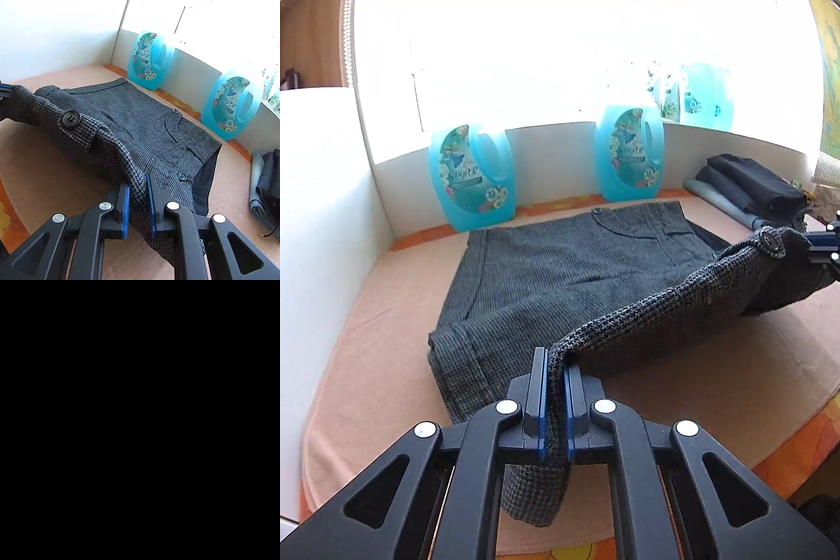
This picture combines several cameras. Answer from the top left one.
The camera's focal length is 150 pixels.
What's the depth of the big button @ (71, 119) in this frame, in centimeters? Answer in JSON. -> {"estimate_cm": 10.7}
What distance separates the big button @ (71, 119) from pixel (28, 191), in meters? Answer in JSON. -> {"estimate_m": 0.157}
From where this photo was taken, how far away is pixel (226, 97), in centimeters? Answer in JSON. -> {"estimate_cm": 39.8}
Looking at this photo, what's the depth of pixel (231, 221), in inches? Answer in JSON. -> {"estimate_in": 9.4}
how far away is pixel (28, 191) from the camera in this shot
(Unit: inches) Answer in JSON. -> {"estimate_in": 6.7}
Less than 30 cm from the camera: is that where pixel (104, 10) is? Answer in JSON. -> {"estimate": false}
